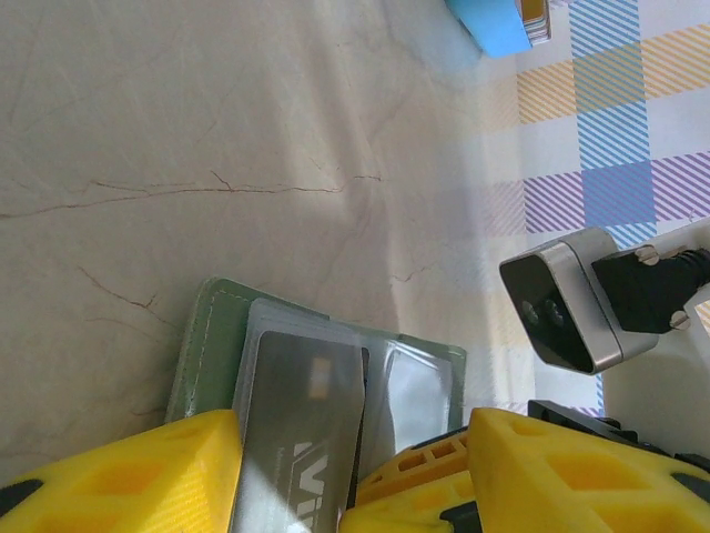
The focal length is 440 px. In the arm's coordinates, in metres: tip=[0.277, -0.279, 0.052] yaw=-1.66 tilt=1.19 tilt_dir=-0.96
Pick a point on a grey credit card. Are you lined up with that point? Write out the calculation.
Grey credit card: pixel (306, 402)
Spot straight below the gripper: (254, 424)
Error right in the image ≈ 0.021 m
Error up in the image ≈ 0.003 m
Image right, in the arm's axes = (cos(yaw), sin(yaw)) = (cos(-1.66), sin(-1.66)) = (-0.089, -0.996)
Image up, in the arm's axes = (-sin(yaw), cos(yaw)) = (0.996, -0.089)
Move = error right × image right + error up × image up = 0.021 × (-0.089, -0.996) + 0.003 × (0.996, -0.089) = (0.001, -0.021) m
New position = tip + move = (0.277, -0.279) + (0.001, -0.021) = (0.278, -0.300) m
Length of the move = √(0.001² + (-0.021)²) = 0.021 m
Lined up (within 0.02 m)? 0.021 ≥ 0.02, so no
